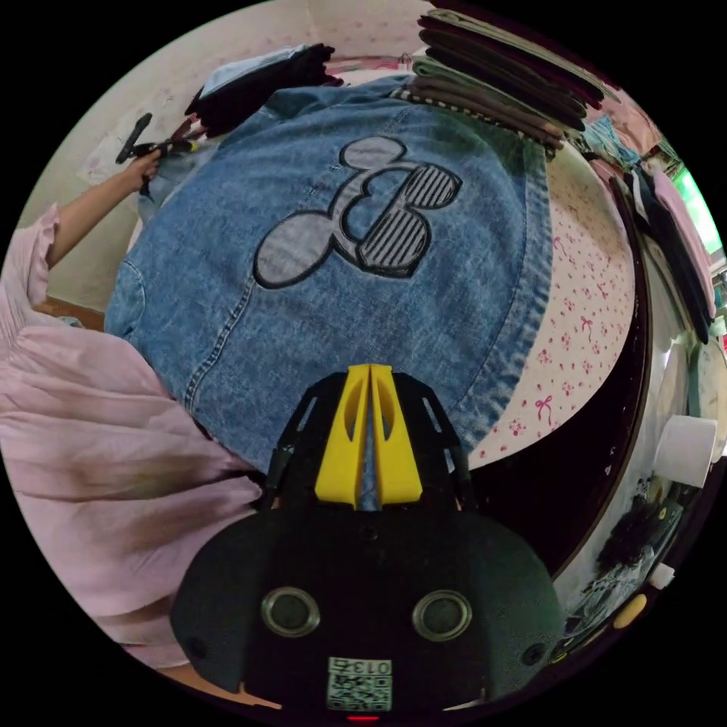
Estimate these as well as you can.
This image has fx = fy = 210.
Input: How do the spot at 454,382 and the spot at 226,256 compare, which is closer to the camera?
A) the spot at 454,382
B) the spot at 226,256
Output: A
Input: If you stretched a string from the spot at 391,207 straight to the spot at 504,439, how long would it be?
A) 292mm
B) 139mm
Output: A
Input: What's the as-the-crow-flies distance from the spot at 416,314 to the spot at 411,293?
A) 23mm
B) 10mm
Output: A
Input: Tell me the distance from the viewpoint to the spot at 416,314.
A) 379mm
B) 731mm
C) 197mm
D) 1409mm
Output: C
